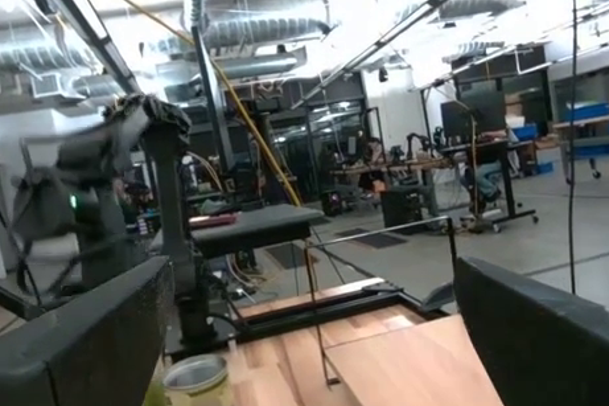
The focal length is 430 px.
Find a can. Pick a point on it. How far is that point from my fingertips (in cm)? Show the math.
Where the fingertips would meet: at (321, 271), depth ≈ 10.9 cm
Can: at (198, 394), depth ≈ 39.8 cm
Ahead = object depth − fingertip depth = 39.8 − 10.9 = 28.9 cm
Right of the fingertips ≈ -8.6 cm
Down from the fingertips ≈ 16.5 cm
Total distance = √(ahead² + right² + down²) = √(28.9² + (-8.6)² + 16.5²) = 34.4 cm
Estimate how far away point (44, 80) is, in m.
4.494
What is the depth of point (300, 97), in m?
5.178
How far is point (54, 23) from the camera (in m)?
3.750
